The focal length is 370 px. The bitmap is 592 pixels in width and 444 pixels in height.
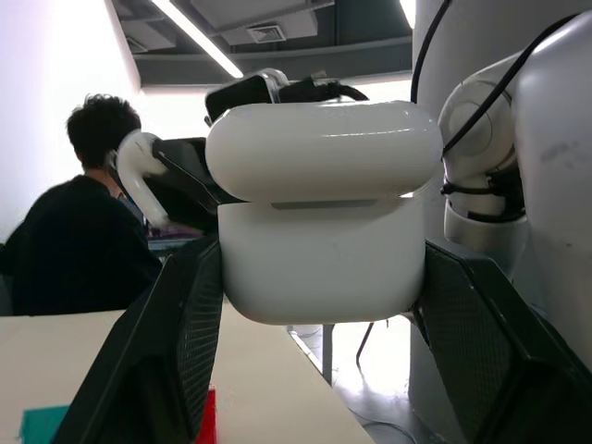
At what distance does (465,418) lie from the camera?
0.231 feet

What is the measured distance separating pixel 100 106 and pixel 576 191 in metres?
1.05

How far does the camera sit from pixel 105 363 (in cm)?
5.9

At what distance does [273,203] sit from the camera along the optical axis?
0.277 ft

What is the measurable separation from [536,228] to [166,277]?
20.4cm

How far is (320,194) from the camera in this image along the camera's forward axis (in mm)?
77

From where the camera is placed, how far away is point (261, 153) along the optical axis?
0.07 m

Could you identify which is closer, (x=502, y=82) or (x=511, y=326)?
(x=511, y=326)

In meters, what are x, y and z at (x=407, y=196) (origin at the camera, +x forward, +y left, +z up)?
(0.084, -0.026, 0.006)

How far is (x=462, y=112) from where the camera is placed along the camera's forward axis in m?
0.26

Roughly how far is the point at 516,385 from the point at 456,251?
3.0 cm

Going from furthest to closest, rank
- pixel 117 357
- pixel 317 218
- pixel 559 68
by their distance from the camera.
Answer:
pixel 559 68, pixel 317 218, pixel 117 357

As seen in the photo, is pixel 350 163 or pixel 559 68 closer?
pixel 350 163

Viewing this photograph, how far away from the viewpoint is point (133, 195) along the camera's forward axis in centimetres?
17.6

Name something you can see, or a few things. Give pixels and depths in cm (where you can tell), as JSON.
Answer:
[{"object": "person", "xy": [75, 240]}, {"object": "case", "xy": [324, 223], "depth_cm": 8.4}]

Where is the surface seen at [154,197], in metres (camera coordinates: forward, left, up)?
(0.169, 0.065, 0.012)

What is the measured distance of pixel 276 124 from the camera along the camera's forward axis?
7.2 centimetres
